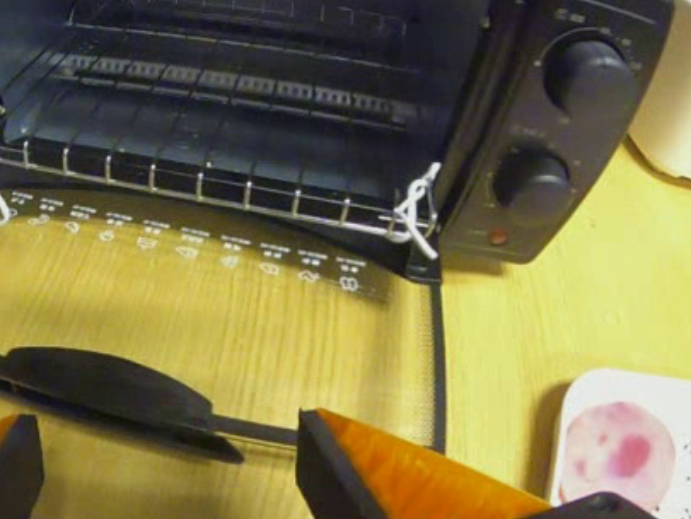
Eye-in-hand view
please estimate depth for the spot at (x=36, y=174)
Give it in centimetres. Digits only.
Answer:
26.9
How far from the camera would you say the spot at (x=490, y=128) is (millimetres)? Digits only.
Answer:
250
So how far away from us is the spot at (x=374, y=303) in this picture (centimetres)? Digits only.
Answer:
30.4
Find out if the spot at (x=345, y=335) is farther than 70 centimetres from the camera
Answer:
no
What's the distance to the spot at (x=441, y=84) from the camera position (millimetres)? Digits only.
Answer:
285
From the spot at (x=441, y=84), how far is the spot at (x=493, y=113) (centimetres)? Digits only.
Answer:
5.4
